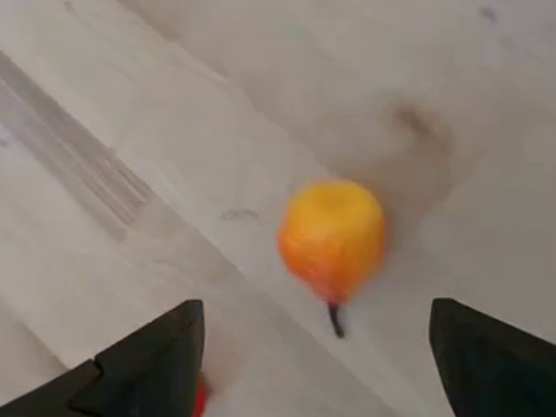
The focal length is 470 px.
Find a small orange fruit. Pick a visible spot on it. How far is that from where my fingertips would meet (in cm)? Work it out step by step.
Where the fingertips would meet: at (314, 314), depth ~ 10.9 cm
Small orange fruit: at (331, 236), depth ~ 12.7 cm
Forward = object depth - fingertip depth = 12.7 - 10.9 = 1.8 cm
Right of the fingertips ~ 0.6 cm
Down from the fingertips ~ -1.8 cm
Distance = sqrt(forward**2 + right**2 + down**2) = sqrt(1.8**2 + 0.6**2 + (-1.8)**2) = 2.6 cm
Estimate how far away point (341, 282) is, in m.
0.133
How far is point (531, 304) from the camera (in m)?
0.139
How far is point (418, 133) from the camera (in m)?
0.139
